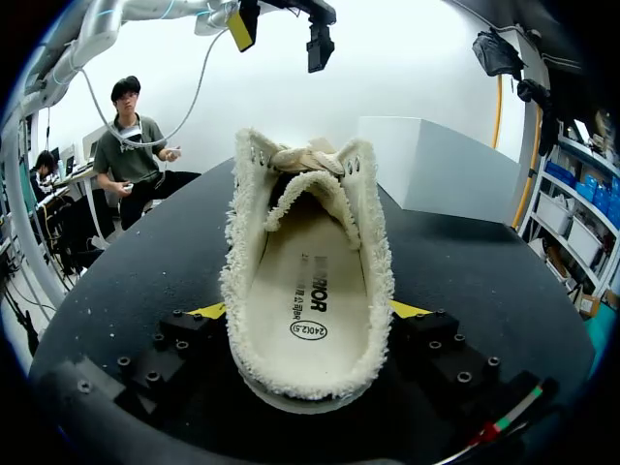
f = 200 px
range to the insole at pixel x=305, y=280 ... 4.6 in
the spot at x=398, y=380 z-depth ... 3.1 in
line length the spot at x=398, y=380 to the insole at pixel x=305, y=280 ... 3.1 in
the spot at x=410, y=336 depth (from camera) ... 2.9 in
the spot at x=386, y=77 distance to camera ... 43.1 in
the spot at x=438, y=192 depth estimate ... 10.7 in
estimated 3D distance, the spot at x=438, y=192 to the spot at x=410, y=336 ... 10.8 in
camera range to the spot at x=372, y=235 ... 3.6 in
